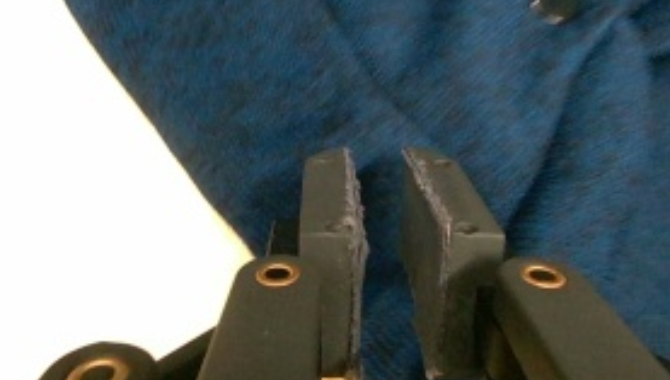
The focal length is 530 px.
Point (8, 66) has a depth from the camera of 150 mm.
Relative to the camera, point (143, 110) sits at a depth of 125 mm.
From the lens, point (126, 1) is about 134 mm away.
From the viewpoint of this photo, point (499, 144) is 114 mm away.
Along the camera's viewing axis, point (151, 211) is 141 mm out.
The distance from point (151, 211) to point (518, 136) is 95 mm.
